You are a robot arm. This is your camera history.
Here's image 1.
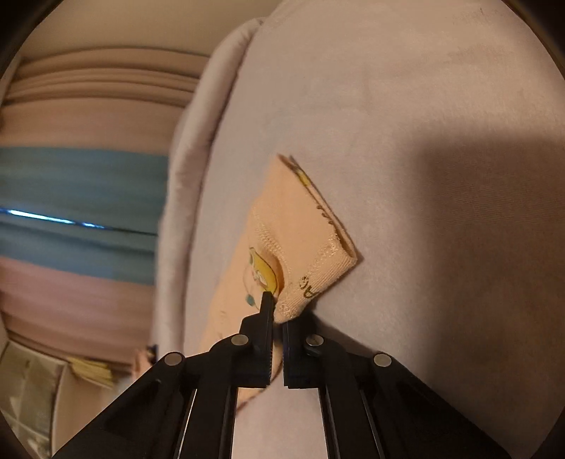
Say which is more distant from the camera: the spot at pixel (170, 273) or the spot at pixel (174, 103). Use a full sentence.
Of the spot at pixel (170, 273) and the spot at pixel (174, 103), the more distant from the viewpoint is the spot at pixel (174, 103).
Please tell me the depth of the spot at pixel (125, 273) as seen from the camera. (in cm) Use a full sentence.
Seen from the camera, the spot at pixel (125, 273) lies at a depth of 102.4 cm.
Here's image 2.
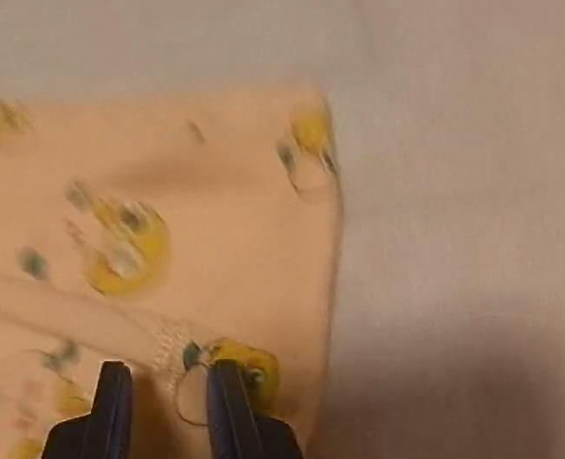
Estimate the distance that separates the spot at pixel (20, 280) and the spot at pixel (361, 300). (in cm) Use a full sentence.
The spot at pixel (20, 280) and the spot at pixel (361, 300) sit about 8.9 cm from each other.
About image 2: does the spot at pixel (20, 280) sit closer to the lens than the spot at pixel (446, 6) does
Yes
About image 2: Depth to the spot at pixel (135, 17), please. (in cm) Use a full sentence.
In camera coordinates, the spot at pixel (135, 17) has a depth of 19.2 cm.
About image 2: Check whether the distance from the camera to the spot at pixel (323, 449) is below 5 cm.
No
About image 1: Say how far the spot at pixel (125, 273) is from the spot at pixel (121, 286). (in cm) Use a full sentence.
Measured in 3D, the distance from the spot at pixel (125, 273) to the spot at pixel (121, 286) is 14.1 cm.
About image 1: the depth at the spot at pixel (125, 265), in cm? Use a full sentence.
From the lens, the spot at pixel (125, 265) is about 103.2 cm away.
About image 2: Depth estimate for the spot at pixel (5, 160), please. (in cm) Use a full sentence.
Looking through the camera, the spot at pixel (5, 160) is about 15.5 cm away.
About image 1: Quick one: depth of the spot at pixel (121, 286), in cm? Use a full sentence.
The range from the camera to the spot at pixel (121, 286) is 90.8 cm.
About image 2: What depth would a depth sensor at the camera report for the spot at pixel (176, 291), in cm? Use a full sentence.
The spot at pixel (176, 291) is at a depth of 12.2 cm.
